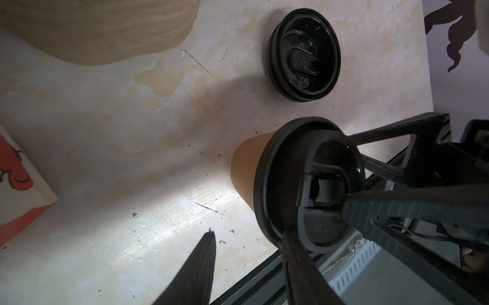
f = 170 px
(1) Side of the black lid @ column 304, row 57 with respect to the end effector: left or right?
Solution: Right
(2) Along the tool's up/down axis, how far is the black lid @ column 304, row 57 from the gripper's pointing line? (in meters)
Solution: 0.084 m up
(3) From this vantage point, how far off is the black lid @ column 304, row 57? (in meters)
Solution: 0.204 m
